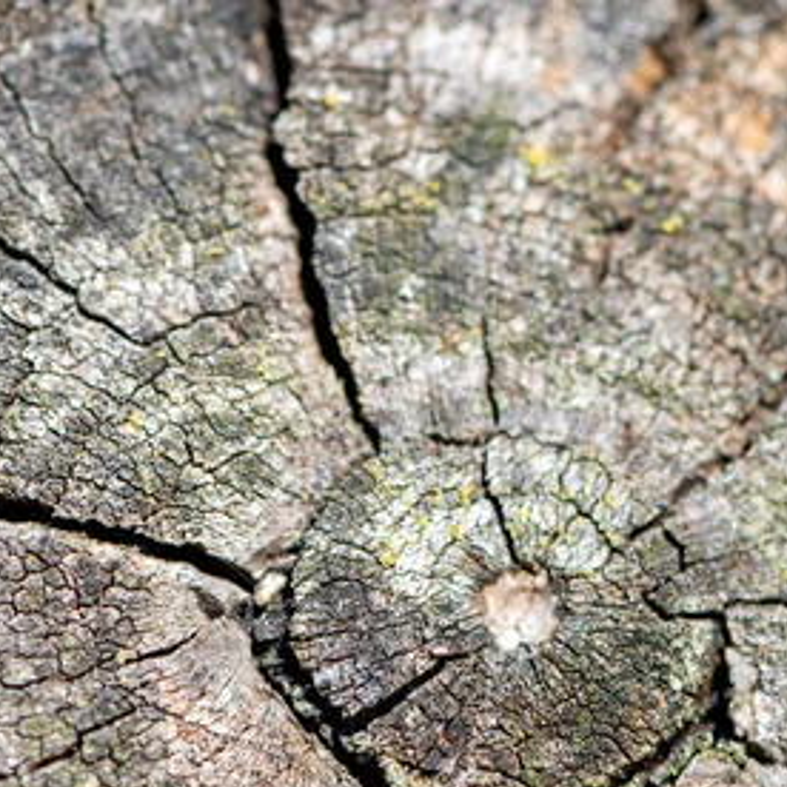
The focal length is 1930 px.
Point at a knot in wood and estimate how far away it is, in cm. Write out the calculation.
Position in the image: (494, 631)
Edge pixels: (323, 511), (665, 751)
Span in the image = √((665 - 323)² + (751 - 511)²) = 418 px
Real span ≈ 4.5 cm
Distance = focal length × real span / span in the image = 1930 × 4.5 / 418 = 20.8 cm
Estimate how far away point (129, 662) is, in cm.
20.1
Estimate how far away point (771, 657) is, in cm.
21.5
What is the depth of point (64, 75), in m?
0.223
